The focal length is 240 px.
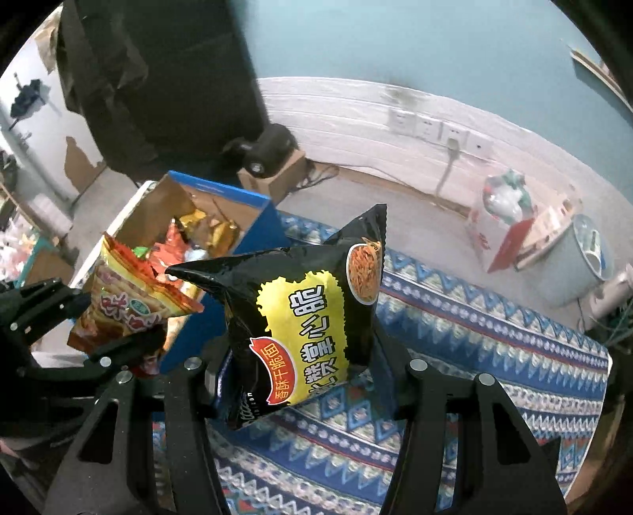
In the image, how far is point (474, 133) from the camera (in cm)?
48.0

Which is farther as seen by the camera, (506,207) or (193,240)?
(506,207)

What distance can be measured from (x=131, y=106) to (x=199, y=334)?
60.5cm

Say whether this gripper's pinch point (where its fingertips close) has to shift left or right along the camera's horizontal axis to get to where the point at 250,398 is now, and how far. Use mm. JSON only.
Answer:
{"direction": "left", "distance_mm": 25}

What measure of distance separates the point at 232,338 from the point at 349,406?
20.4 centimetres

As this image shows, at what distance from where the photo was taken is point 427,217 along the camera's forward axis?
29.00 inches

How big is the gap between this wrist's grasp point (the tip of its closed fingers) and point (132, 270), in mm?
121

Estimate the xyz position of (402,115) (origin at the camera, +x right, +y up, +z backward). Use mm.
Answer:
(266, 401, -568)

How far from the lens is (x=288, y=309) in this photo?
0.267 feet

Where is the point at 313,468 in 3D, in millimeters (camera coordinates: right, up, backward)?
(5, -224, -189)

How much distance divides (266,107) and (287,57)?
23.9cm

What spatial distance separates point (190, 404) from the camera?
2.18 inches

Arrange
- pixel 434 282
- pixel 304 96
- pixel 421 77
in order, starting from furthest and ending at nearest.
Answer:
pixel 304 96 > pixel 421 77 > pixel 434 282

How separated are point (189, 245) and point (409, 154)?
0.673 m

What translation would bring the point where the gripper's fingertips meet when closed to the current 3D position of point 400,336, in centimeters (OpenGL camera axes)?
(10.4, -5.3, -12.6)

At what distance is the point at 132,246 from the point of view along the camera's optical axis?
318mm

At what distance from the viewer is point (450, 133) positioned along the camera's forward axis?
0.527 meters

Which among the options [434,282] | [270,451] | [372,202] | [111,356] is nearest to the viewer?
[111,356]

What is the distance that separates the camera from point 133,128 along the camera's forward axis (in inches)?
17.89

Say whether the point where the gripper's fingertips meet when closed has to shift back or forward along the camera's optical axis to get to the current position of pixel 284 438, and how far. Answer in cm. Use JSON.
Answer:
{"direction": "forward", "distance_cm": 7.9}

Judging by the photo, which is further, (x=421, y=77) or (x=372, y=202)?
(x=372, y=202)

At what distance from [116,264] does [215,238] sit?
180 mm

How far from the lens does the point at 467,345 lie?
0.757ft

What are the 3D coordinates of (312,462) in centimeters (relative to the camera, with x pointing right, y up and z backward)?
(0.5, -21.7, -19.3)

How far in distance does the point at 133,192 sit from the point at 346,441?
1.588 m

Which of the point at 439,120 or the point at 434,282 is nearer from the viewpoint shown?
the point at 434,282

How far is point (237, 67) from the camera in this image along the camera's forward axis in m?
0.597
